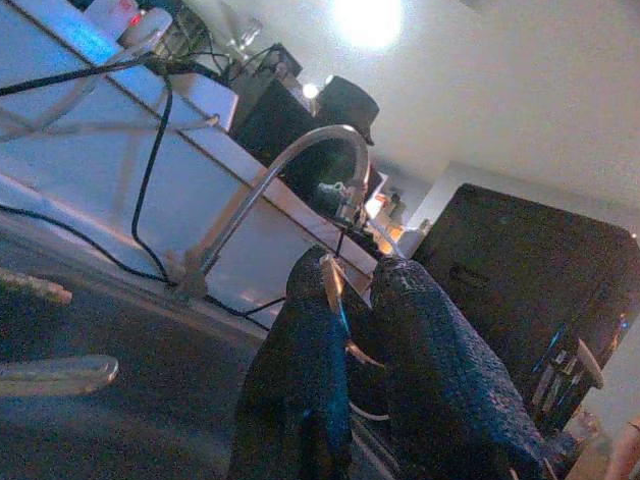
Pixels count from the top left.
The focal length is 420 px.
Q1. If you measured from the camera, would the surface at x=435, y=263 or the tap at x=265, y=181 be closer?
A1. The tap at x=265, y=181

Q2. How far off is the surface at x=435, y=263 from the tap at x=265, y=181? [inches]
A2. 12.8 inches

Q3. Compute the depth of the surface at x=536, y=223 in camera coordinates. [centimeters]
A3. 62.9 centimeters

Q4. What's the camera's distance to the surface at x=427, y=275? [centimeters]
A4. 8.7 centimeters

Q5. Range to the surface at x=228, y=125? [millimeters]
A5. 533 millimeters

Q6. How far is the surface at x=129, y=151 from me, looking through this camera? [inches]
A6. 20.1 inches

